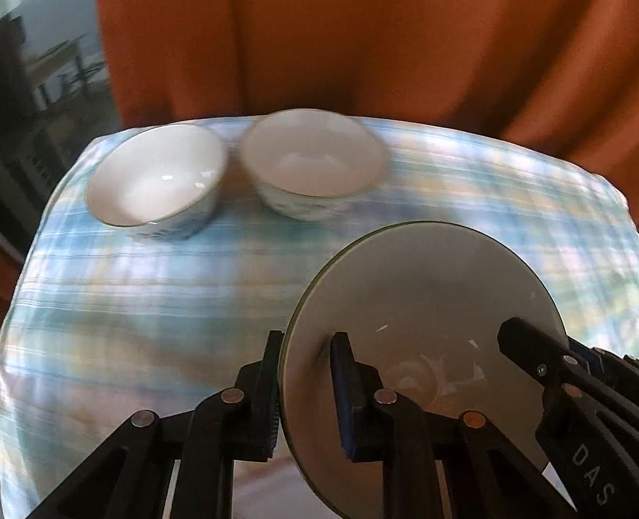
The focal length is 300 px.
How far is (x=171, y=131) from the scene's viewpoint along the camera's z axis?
0.763 ft

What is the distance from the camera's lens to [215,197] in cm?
22.0

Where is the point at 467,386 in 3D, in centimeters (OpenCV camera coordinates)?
(7.8, 6.6, 13.0)

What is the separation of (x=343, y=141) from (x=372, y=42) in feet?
0.521

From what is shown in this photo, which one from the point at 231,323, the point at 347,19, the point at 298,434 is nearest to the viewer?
the point at 298,434

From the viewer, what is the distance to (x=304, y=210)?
0.723ft

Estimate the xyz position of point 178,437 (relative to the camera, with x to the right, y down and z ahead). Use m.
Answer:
(-0.037, 0.047, 0.061)

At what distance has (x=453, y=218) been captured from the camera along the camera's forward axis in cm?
30.6

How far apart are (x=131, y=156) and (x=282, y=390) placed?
255 millimetres

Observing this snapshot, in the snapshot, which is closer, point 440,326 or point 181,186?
point 440,326

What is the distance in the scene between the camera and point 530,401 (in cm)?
9.6

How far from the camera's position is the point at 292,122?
26.1 cm

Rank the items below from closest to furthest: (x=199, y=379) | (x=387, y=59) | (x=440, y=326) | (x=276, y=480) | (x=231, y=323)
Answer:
1. (x=440, y=326)
2. (x=276, y=480)
3. (x=199, y=379)
4. (x=231, y=323)
5. (x=387, y=59)

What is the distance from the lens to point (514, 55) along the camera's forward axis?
0.275 metres

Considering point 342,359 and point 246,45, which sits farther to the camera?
point 246,45

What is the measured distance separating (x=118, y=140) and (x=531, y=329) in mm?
469

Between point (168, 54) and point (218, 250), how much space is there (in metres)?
0.263

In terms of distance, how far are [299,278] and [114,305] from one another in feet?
0.540

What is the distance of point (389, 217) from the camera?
0.293 meters

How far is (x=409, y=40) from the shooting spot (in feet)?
0.916

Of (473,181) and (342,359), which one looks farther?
(473,181)

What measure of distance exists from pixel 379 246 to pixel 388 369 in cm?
6.7

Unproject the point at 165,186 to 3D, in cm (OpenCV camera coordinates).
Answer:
(-15.0, -7.2, 25.5)
